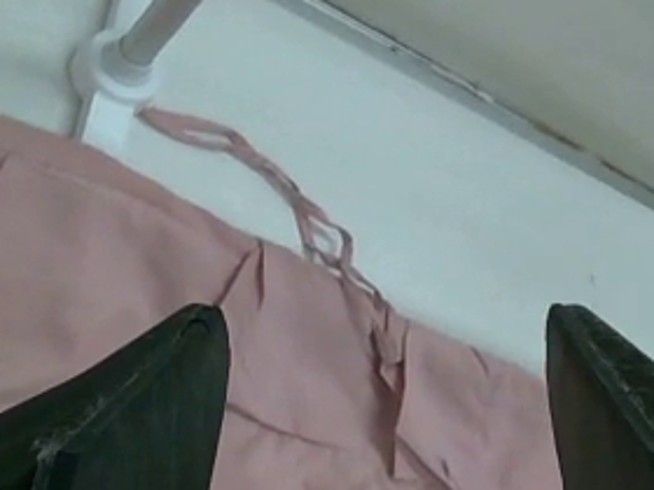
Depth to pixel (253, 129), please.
Maybe 71.8 centimetres.
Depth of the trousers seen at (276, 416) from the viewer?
Depth: 63.7 centimetres.
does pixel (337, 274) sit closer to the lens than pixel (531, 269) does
yes
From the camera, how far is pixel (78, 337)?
About 56.7 centimetres from the camera.
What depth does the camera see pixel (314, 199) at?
72.6 centimetres or so.
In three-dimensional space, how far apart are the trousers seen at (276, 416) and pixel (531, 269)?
Somewhere around 30.5 centimetres.
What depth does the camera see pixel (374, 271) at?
Approximately 73.2 centimetres.
